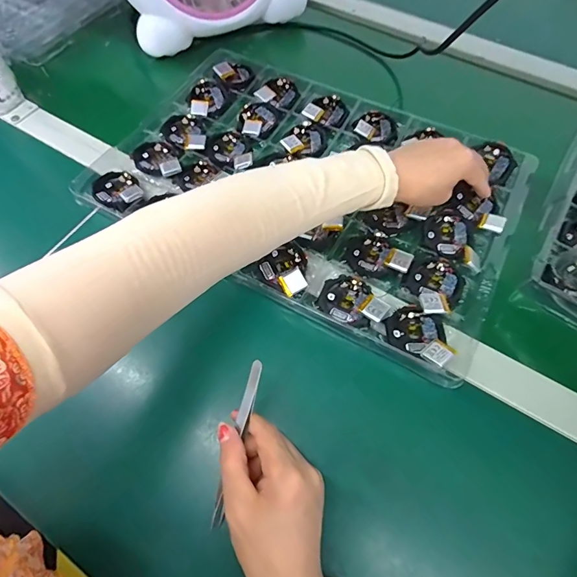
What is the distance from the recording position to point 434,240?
1.311 ft

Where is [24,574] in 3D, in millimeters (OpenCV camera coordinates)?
(-138, 150, 203)

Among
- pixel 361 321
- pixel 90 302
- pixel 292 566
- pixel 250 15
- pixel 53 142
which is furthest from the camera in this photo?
pixel 250 15

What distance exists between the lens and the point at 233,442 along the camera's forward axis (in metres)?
0.278

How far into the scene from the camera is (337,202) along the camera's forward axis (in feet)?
1.022

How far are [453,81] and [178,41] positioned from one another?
0.401m

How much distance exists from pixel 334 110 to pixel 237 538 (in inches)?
18.55

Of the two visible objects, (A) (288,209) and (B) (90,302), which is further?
(A) (288,209)

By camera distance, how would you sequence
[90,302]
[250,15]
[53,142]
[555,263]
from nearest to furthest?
[90,302], [555,263], [53,142], [250,15]

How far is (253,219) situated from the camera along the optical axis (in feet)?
0.893

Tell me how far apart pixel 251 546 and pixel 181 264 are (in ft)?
0.610

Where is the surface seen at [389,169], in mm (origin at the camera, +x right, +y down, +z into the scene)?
(85, -101, 327)

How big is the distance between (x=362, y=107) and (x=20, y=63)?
48.9 cm

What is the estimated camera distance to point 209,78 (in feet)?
1.683

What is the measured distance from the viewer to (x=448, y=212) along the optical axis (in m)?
0.403

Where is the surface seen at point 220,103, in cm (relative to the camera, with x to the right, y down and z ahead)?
(-8.9, -24.2, 50.6)

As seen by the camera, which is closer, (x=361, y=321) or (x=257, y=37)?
(x=361, y=321)

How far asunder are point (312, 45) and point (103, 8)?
32.9 cm

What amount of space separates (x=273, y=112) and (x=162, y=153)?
151mm

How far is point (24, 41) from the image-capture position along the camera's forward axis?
532mm

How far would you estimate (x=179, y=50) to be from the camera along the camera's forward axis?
571mm

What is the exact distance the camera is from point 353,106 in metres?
0.489
